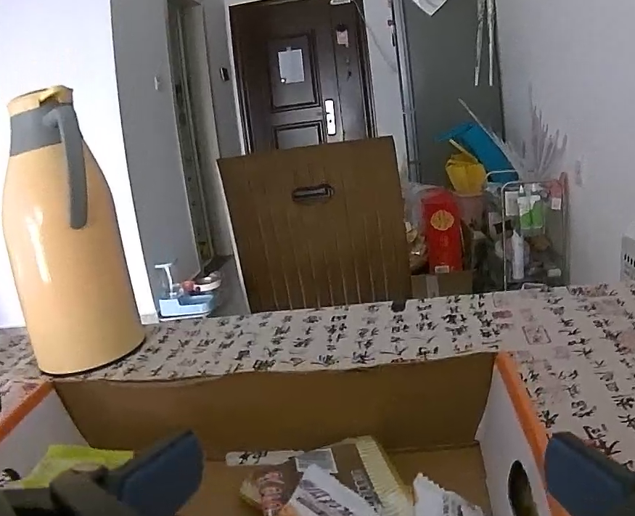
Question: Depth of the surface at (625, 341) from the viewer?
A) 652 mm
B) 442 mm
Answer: B)

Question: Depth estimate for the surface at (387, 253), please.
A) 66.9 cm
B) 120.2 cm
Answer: B)

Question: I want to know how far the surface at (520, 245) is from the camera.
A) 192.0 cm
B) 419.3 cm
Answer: A)

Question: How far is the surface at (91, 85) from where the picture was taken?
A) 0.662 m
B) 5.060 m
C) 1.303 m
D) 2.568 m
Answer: D)

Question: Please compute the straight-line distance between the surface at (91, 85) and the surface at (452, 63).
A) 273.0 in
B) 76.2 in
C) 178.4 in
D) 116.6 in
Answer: B)

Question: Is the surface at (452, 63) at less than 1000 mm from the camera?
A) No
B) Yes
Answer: A)

